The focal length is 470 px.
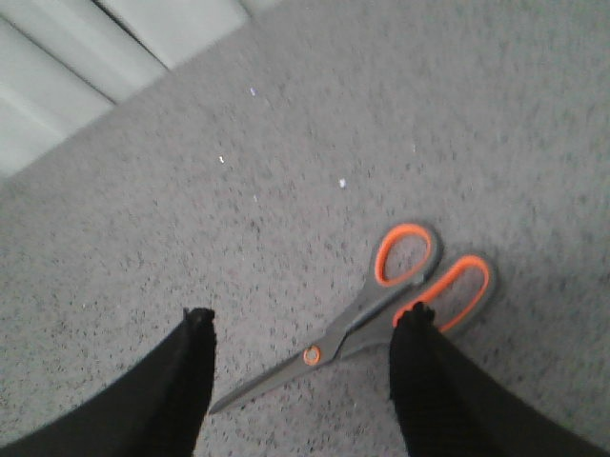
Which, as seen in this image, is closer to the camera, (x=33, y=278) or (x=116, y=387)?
(x=116, y=387)

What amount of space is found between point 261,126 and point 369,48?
0.368 feet

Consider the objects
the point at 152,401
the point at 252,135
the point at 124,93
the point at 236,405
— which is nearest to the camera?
the point at 152,401

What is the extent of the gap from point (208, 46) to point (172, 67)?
4.4 cm

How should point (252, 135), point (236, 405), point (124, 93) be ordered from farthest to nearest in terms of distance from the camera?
point (124, 93) > point (252, 135) > point (236, 405)

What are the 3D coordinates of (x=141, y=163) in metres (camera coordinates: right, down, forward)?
(-0.160, -0.045, 0.461)

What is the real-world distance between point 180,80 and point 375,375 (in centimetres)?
36.0

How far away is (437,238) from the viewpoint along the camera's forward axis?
0.29 metres

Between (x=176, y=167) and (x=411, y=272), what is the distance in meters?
0.25

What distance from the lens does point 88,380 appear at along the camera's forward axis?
1.228 ft

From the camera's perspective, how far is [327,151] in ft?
1.20

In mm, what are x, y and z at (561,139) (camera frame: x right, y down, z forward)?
(157, -43, 291)

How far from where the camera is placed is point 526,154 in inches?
11.66

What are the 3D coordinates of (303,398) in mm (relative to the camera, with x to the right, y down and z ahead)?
(-1, 117, 293)

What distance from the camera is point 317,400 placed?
0.948 feet

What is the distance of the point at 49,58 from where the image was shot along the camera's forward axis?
452 mm

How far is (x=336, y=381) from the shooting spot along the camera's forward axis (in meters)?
0.29

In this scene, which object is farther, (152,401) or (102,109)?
(102,109)

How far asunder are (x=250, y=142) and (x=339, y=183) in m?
0.10

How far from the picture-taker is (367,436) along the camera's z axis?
0.880 ft

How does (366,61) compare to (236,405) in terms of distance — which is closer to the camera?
(236,405)

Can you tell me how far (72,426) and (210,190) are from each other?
34.5 centimetres

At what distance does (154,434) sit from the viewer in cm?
7.1
